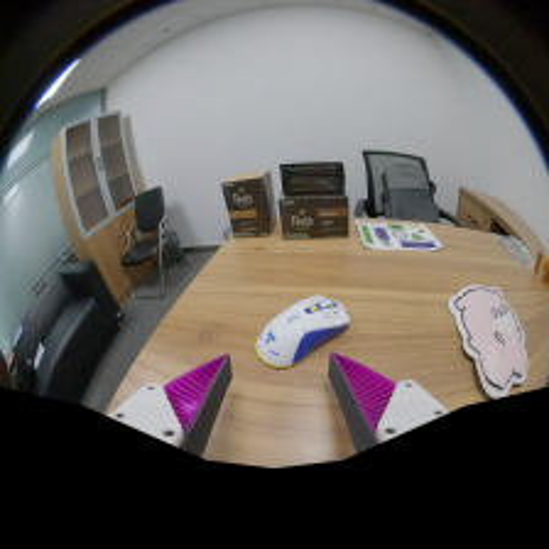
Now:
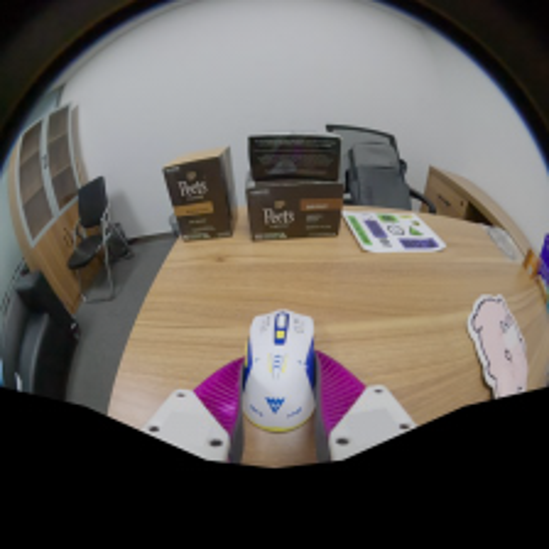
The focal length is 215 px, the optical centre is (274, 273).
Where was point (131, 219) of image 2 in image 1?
[186, 229]
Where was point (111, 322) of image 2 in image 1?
[158, 312]
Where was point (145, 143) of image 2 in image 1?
[200, 165]
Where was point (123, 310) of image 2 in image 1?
[171, 303]
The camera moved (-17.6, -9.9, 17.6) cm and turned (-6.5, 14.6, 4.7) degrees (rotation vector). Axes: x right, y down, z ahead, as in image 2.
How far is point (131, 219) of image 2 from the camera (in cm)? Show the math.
Same point in image 1: (186, 229)
Lens distortion: too large to triangulate
Depth by eye: about 171.5 cm
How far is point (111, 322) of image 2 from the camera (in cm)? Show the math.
Same point in image 1: (158, 312)
Lens distortion: too large to triangulate
Depth by eye: about 122.1 cm
